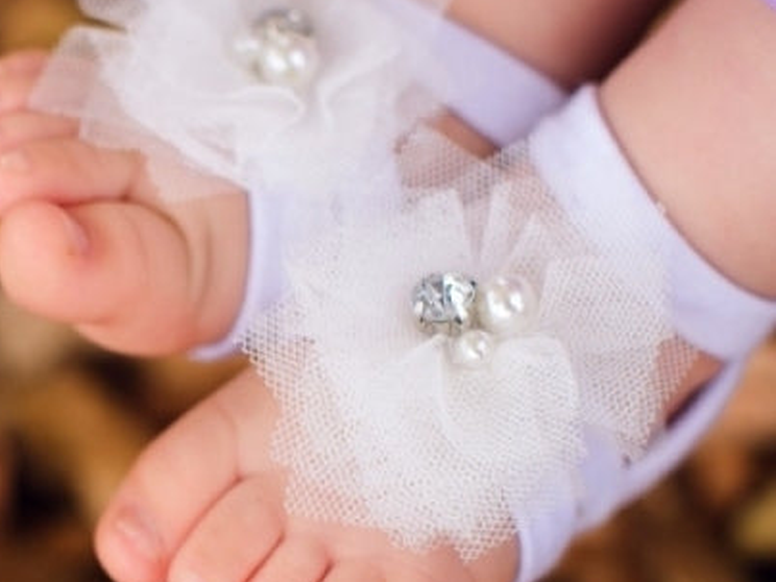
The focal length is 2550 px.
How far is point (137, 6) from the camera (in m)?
0.39
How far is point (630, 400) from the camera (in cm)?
34.8
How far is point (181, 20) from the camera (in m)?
0.38
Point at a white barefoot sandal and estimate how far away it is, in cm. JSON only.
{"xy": [467, 352], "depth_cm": 34.6}
